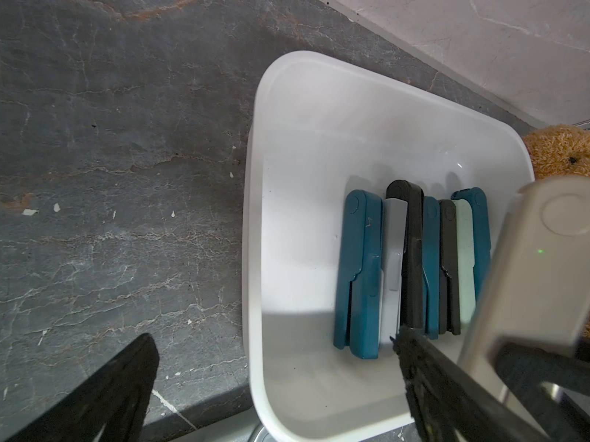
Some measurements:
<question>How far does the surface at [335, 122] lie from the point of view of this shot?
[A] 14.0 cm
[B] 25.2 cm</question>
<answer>[B]</answer>
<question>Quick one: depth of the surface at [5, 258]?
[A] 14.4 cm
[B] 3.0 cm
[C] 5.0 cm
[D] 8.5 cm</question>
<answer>[A]</answer>
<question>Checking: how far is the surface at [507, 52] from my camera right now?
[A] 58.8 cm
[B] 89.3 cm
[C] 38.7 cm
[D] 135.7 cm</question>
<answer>[C]</answer>
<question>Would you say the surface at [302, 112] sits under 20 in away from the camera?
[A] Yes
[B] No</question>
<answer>[A]</answer>
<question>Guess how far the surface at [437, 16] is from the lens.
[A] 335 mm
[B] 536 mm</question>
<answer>[A]</answer>
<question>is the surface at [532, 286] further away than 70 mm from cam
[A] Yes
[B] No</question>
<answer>[A]</answer>
